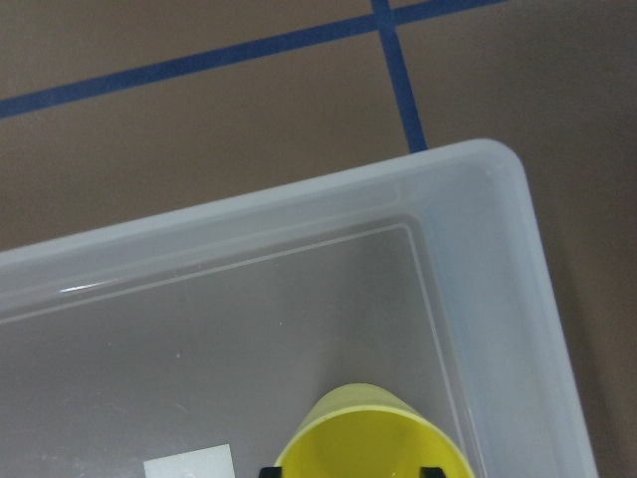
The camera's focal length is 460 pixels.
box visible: yes
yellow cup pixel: (368,438)
